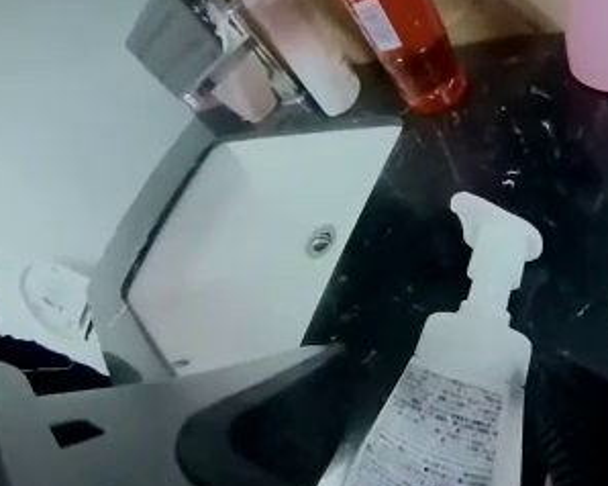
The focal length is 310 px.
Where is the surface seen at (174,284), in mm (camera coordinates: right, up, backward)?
(-203, -66, -518)

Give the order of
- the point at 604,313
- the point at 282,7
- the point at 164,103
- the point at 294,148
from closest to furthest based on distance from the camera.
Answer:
the point at 604,313, the point at 282,7, the point at 294,148, the point at 164,103

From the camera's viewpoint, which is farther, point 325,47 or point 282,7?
point 325,47

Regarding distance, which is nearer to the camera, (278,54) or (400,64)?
(400,64)

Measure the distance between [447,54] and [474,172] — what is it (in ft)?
0.326

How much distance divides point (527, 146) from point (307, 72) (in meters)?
0.232

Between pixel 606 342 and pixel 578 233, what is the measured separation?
0.058 m

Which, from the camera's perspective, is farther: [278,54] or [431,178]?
[278,54]

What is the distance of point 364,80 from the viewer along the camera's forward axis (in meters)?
0.331

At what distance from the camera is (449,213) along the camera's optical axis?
17.5 cm

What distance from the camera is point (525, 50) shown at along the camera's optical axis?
0.615ft

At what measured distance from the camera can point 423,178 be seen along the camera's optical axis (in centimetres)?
20.2

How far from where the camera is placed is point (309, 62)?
0.286 metres

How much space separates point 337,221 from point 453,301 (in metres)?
0.328

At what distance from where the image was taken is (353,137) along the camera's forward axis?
1.043ft

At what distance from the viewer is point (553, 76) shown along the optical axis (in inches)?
6.16

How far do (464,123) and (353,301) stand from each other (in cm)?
15.4

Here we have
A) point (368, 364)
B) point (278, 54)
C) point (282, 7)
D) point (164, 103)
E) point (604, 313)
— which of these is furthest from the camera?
point (164, 103)

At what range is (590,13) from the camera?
94mm

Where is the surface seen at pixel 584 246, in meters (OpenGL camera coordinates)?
(0.134, -0.007, -0.108)

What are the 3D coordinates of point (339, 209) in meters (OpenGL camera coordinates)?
(0.050, 0.048, -0.451)

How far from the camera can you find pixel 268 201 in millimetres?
558

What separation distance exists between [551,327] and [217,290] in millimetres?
459
